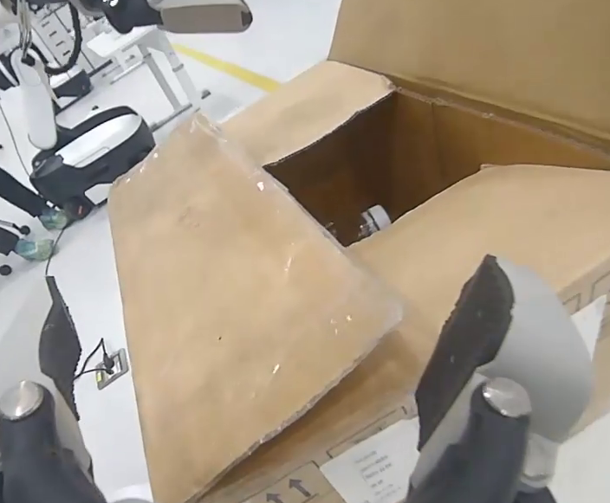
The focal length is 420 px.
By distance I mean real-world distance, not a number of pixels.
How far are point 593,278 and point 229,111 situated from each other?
2479 mm

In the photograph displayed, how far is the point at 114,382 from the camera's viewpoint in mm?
1246

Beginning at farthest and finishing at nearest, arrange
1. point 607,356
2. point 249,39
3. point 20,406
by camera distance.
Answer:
point 249,39, point 607,356, point 20,406

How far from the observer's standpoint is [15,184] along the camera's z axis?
6.581 feet

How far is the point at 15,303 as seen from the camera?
71.80 inches

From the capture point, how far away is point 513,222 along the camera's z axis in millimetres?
193

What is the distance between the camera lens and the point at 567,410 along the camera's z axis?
8.1cm

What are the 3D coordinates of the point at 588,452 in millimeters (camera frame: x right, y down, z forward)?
(166, 118, 247)

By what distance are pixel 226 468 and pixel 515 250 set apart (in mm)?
143

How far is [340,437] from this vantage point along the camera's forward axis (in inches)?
5.97

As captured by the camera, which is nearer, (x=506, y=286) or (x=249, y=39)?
(x=506, y=286)

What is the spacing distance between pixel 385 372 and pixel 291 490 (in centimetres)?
5.9

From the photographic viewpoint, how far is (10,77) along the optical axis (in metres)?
1.875

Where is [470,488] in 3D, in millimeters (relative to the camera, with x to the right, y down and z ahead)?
(27, 39, 67)

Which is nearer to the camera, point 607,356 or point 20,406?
point 20,406

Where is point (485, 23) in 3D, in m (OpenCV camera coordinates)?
(0.108, -0.138, 0.261)

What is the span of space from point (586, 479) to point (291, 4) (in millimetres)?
3967

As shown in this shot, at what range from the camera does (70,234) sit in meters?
2.098

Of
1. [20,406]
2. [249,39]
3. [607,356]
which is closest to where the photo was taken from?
[20,406]

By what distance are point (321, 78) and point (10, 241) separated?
7.198 feet

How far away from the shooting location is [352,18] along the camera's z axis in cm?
37.0
